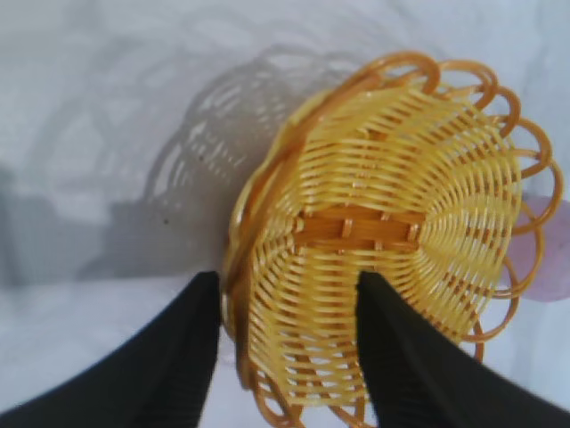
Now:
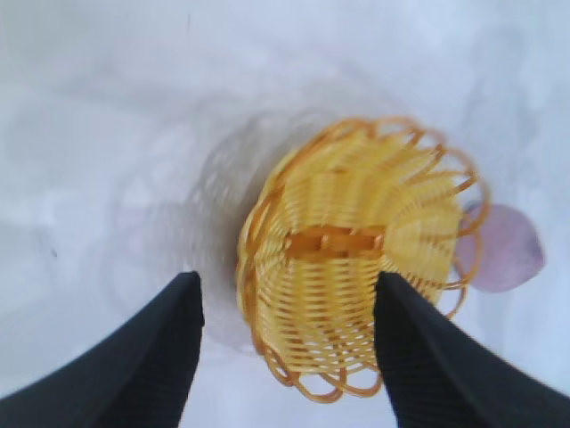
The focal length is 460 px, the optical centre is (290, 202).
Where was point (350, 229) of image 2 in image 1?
[381, 213]
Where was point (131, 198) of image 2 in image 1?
[75, 144]
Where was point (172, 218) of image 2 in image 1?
[137, 179]
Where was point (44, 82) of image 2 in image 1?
out of view
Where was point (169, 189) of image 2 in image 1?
[135, 137]
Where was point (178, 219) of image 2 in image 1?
[146, 181]
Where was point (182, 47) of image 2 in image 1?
out of view
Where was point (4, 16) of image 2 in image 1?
out of view
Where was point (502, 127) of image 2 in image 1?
out of view
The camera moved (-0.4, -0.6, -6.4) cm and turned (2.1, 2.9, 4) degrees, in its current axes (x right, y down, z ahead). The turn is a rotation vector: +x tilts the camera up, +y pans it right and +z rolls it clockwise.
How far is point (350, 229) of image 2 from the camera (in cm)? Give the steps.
In image 1: (381, 213)
Lens distortion: small
Corrected for the turn = (381, 213) rotated by (-2.1, -2.9, -4) degrees = (358, 224)
Disparity in x = 358 - 350 = 8 px, too small to triangulate
Depth by eye: about 27.1 cm
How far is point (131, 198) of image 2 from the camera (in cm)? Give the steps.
In image 1: (75, 144)
Lens distortion: small
Corrected for the turn = (75, 144) rotated by (-2.1, -2.9, -4) degrees = (44, 176)
Disparity in x = 44 - 131 = -87 px
Pixels from centre = 44 - 290 = -246 px
Depth = (focal length * move right - pixels from centre * move ahead) / disparity = (460 * (-0.4) - (-246) * (-6.4)) / (-87) = (-184 - 1574.4) / (-87) = -1758.4 / (-87) = 20.2 cm
